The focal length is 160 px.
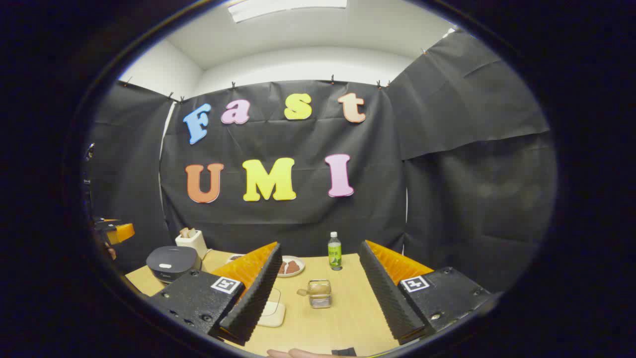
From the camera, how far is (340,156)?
1.02m

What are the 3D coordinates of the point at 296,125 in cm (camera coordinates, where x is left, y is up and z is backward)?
(15.0, 45.1, -103.1)

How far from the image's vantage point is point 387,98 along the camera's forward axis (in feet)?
3.47

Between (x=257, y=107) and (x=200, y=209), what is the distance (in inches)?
36.47

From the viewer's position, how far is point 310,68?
4.079ft

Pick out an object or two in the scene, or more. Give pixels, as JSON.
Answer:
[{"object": "clear chopstick holder", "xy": [320, 293]}, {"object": "wooden table", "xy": [348, 309]}]

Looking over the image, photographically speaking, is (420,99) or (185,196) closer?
(420,99)

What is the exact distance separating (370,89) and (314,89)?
1.586 ft

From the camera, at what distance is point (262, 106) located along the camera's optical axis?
1012 millimetres

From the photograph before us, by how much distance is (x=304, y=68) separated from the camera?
4.048 ft

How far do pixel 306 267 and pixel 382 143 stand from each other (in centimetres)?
100.1

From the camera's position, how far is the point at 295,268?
667mm

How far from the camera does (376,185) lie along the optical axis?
1007mm

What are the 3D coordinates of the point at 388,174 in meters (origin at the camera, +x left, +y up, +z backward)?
(-0.472, 0.063, -1.004)

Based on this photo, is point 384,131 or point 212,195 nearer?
point 212,195

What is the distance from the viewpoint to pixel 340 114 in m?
1.06

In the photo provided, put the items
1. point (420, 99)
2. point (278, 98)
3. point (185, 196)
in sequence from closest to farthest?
1. point (420, 99)
2. point (185, 196)
3. point (278, 98)

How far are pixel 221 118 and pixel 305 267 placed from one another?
1265 millimetres
